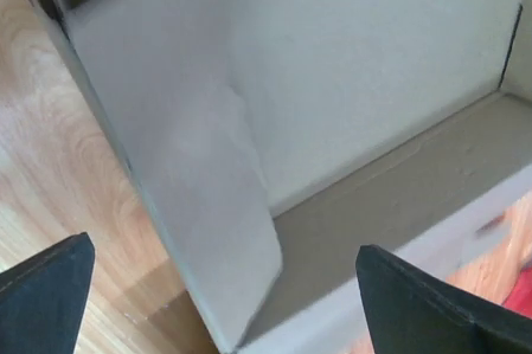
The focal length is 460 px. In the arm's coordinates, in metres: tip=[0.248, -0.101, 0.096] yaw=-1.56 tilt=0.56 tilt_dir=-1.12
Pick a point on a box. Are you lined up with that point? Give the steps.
Box: at (314, 81)
Where the gripper would land: (184, 198)
Gap right in the picture ~ 0.096 m
Gap up in the picture ~ 0.008 m
Picture right, in the arm's axes = (cos(yaw), sin(yaw)) = (cos(-1.56), sin(-1.56)) = (0.011, -1.000)
Picture up, in the arm's axes = (-sin(yaw), cos(yaw)) = (1.000, 0.011)
Move = gap right * picture right + gap up * picture up = 0.096 * (0.011, -1.000) + 0.008 * (1.000, 0.011) = (0.009, -0.096) m
Goal = tip + move = (0.248, -0.101) + (0.009, -0.096) = (0.257, -0.197) m
Length of the move = sqrt(0.009**2 + (-0.096)**2) = 0.096 m
Lined up (within 0.02 m)? 0.096 >= 0.02, so no
